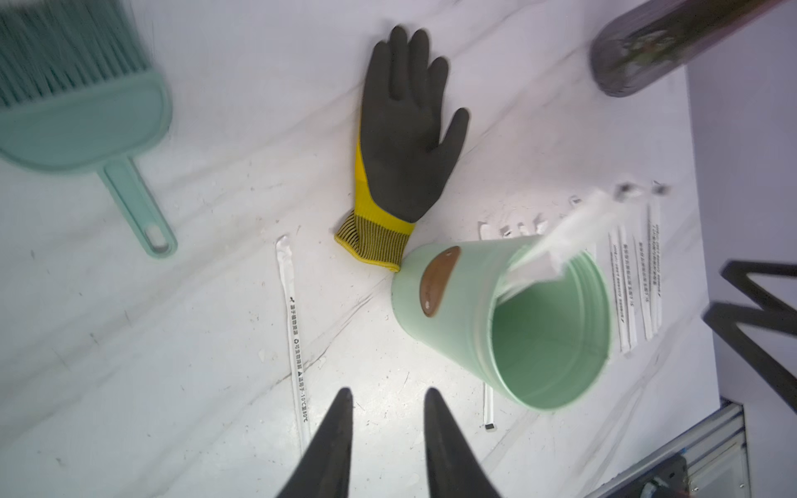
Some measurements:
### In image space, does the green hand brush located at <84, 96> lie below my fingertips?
No.

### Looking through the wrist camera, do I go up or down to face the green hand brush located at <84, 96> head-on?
up

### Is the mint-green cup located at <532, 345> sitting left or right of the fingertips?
right

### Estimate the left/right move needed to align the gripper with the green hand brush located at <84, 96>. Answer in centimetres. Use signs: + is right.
-23.3

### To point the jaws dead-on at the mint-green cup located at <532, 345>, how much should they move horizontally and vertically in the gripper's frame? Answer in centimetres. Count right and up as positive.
(12.1, -9.2)

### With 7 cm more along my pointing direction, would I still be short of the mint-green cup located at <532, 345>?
Yes.

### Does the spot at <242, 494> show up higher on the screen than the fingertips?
No.

